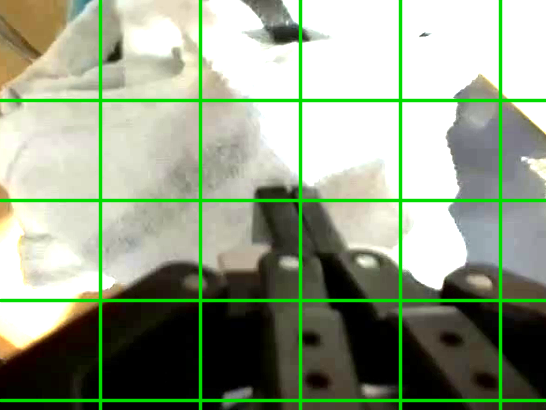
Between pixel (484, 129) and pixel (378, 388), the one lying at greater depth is pixel (484, 129).
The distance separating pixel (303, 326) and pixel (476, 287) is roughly 38 millimetres.
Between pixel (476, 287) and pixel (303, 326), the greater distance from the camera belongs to pixel (476, 287).
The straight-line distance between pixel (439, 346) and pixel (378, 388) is 11 millimetres.
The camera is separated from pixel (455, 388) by 94 millimetres.
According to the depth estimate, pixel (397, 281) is 129 millimetres from the camera.
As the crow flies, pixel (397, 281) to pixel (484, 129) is 225 millimetres.
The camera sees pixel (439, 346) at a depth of 103 millimetres.
